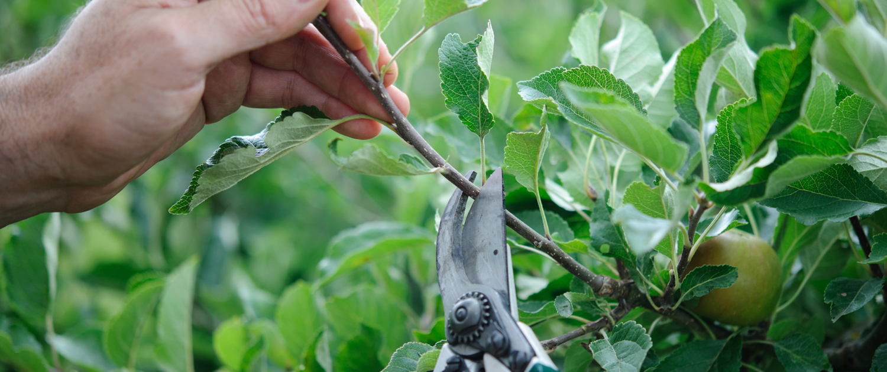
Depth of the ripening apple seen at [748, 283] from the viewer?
29.8 centimetres
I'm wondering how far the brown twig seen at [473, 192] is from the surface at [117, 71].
17.3 centimetres
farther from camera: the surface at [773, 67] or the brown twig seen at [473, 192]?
the brown twig seen at [473, 192]
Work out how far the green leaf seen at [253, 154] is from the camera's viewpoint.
26.8 centimetres
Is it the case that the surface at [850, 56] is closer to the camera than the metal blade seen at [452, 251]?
yes
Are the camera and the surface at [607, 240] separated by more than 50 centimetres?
no
